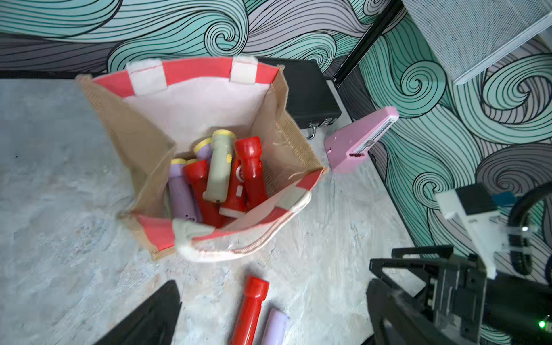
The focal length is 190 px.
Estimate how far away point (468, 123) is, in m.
0.513
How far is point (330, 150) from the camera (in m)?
0.587
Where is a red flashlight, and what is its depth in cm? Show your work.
Pixel: (248, 146)
Opposite edges: (241, 174), (262, 170)
Apparent size = √((262 - 241)² + (174 - 170)²) = 21 px
True size ≈ 3.7 cm
Depth = focal length · true size / apparent size = 190 · 3.7 / 21 = 33.5 cm
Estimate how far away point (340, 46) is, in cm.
67.3
